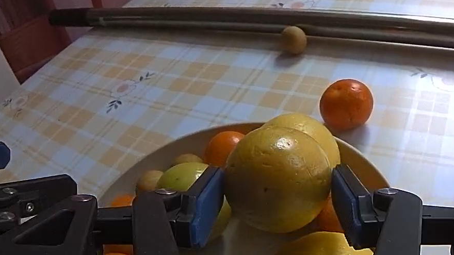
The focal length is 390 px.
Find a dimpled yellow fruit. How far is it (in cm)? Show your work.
Position in the image: (276, 173)
Edge pixels: (255, 227), (299, 130)
Apparent size = √((299 − 255)² + (227 − 130)²) = 107 px
Real size ≈ 4.0 cm
Distance = focal length × real size ÷ apparent size = 390 × 4.0 ÷ 107 = 14.6 cm
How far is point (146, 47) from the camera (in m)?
0.454
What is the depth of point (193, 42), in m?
0.443
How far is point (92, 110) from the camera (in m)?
0.365
